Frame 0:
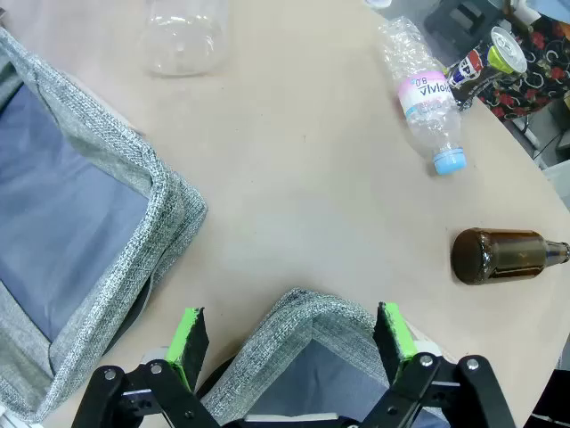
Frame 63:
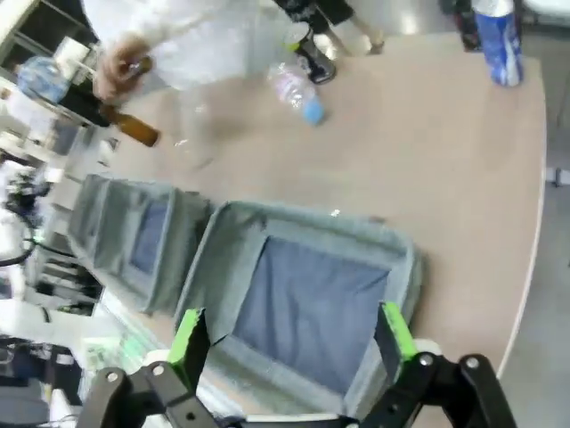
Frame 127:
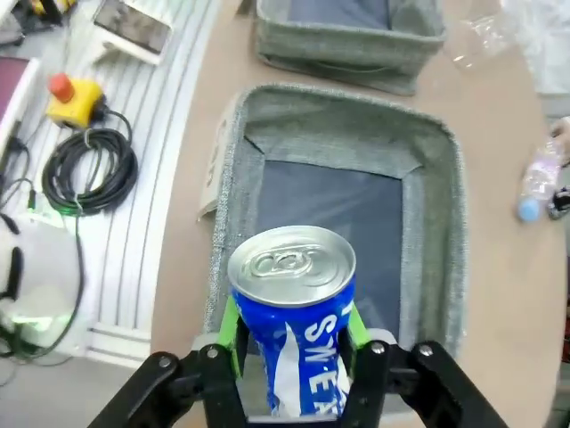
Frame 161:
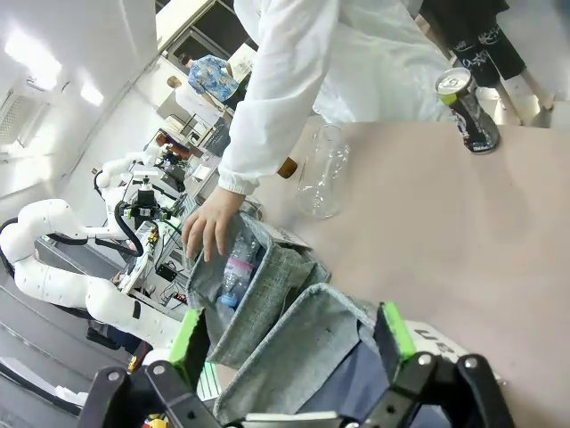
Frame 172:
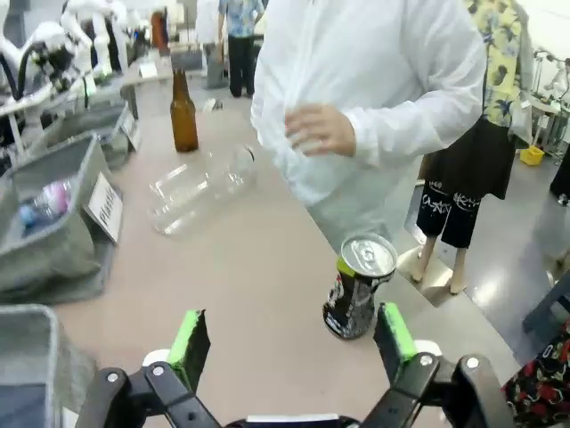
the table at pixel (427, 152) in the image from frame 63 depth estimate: 386 mm.
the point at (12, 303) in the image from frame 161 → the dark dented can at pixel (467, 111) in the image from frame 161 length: 4460 mm.
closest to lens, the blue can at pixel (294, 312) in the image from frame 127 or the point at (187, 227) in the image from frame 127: The blue can at pixel (294, 312) in the image from frame 127.
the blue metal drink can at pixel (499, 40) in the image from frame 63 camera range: 272 mm.
